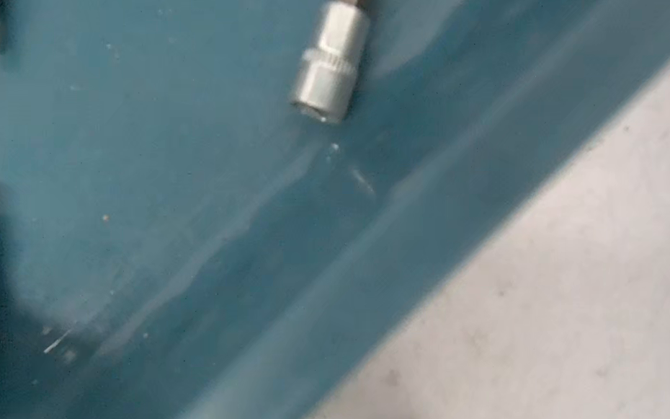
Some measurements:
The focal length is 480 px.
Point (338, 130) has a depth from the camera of 9 cm.
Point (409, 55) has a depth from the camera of 9 cm.
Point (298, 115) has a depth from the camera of 9 cm.
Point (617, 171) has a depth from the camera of 9 cm.
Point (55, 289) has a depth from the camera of 10 cm.
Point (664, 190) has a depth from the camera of 9 cm.
